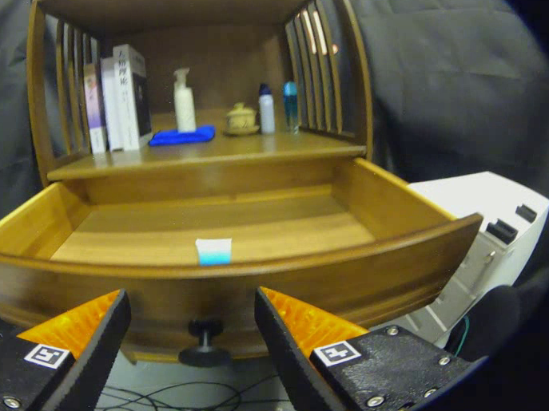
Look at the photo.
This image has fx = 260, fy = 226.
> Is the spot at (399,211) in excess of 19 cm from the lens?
Yes.
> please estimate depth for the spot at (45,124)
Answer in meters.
0.278 m.
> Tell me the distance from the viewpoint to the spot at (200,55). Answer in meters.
0.562 m.
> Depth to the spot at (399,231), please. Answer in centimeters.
31.1 cm.
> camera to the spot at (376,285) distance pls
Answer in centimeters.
17.5 cm.
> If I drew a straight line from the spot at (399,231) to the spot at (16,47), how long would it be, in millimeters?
1369 mm.
